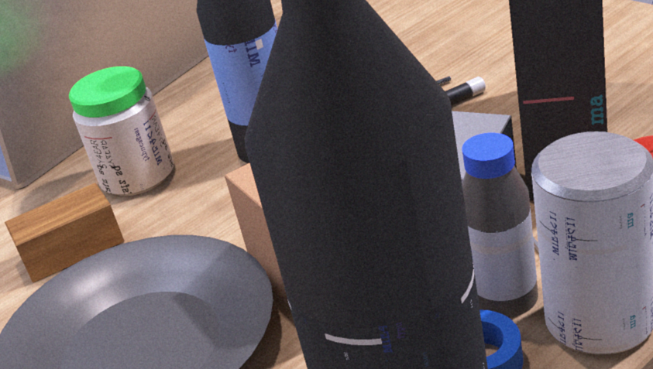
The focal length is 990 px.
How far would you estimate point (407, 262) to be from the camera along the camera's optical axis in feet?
1.33

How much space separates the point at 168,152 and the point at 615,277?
427 mm

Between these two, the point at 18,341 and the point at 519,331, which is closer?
the point at 519,331

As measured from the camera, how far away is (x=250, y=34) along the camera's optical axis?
2.551 feet

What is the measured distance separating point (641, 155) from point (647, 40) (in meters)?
0.39

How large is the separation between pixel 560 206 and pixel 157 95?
552 mm

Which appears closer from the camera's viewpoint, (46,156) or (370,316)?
(370,316)

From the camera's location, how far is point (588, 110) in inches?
26.71

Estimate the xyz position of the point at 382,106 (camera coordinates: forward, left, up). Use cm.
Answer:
(37.8, -2.1, 3.0)

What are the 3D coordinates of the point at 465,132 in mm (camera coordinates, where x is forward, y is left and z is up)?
(726, -102, 38)

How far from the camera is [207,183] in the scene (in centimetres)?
83.6

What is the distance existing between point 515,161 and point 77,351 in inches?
13.86

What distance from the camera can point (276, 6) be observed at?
1.12m

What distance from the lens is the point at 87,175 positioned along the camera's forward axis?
0.89 metres

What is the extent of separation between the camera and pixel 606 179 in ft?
1.74

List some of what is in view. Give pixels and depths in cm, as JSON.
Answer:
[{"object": "block", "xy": [64, 231], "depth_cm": 75.7}, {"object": "can", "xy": [596, 240], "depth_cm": 53.9}, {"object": "jar", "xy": [121, 131], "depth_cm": 80.2}, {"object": "laptop", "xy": [70, 52], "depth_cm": 87.5}]

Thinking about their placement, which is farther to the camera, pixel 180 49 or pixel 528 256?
pixel 180 49

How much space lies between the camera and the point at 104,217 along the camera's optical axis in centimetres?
76.8
